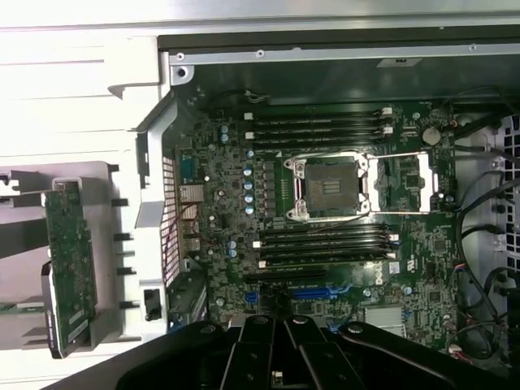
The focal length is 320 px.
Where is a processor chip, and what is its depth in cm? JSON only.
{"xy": [331, 184], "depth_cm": 35.1}
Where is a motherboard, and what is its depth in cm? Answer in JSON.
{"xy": [317, 209], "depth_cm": 35.1}
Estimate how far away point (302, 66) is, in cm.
21.5
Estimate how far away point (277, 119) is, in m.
0.345
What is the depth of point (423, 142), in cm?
35.1
